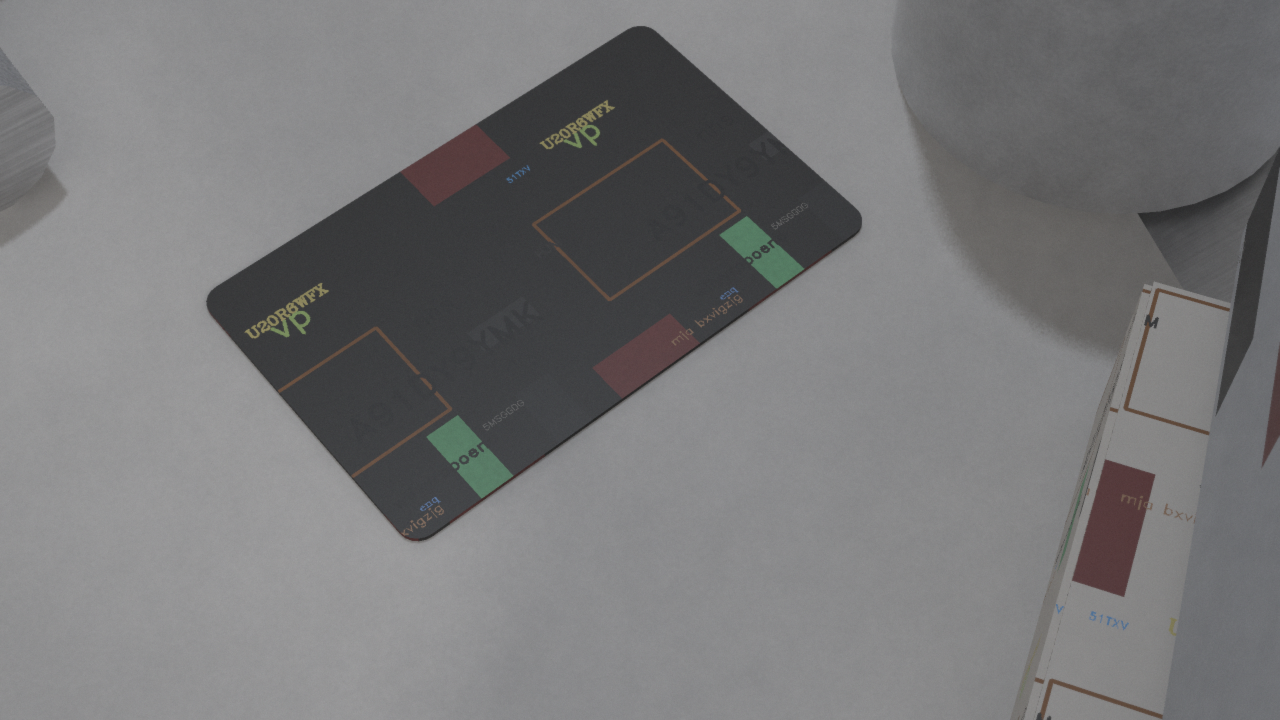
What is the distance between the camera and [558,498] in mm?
263

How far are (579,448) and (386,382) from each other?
30mm

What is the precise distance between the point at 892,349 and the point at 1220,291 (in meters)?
0.051

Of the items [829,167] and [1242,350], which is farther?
[829,167]

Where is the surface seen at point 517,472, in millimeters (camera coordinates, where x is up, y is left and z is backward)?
(-16, 17, -265)

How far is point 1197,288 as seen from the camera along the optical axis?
11.20 inches

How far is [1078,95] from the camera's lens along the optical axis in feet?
0.884

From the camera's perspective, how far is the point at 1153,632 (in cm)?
21.7

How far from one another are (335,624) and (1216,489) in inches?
4.51

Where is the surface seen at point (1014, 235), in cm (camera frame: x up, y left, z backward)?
(1.9, -5.7, -28.8)

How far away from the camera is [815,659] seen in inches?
9.85

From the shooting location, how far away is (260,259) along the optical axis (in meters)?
0.285

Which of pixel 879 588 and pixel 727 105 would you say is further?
pixel 727 105

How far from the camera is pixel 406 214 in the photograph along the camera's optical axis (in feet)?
0.949

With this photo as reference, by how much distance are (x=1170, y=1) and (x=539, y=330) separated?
0.324ft

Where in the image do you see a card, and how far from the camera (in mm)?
(529, 276), 283 mm

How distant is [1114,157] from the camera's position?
27.9cm
